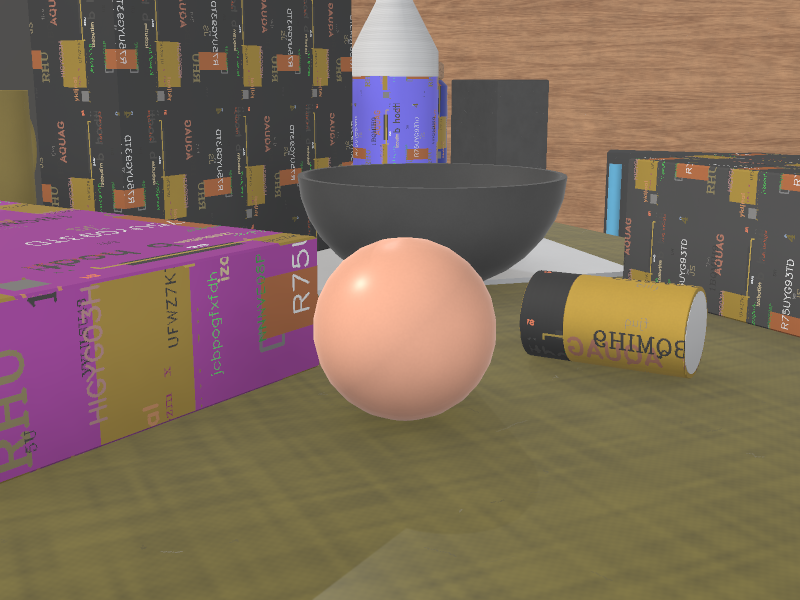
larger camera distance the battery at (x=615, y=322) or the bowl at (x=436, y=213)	The bowl.
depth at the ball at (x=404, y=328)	28.1 cm.
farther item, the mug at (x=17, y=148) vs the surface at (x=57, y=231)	The mug at (x=17, y=148).
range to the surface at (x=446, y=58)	417.3 cm.
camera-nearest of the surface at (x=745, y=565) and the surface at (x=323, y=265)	The surface at (x=745, y=565).
